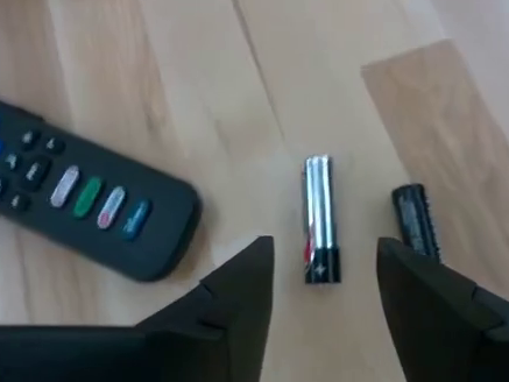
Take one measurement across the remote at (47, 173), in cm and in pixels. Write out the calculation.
Real span ≈ 3.8 cm
Opposite edges: (25, 225), (66, 132)
Apparent span = √((66 − 25)² + (225 − 132)²) = 102 px
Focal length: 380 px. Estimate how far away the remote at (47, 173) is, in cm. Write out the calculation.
Distance = focal length × real span / apparent span = 380 × 3.8 / 102 = 14.2 cm
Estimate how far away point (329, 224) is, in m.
0.144
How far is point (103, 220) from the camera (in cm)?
13.5
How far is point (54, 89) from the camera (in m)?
0.174
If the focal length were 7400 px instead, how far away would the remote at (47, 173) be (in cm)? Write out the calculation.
Distance = focal length × real span / apparent span = 7400 × 3.8 / 102 = 275.7 cm
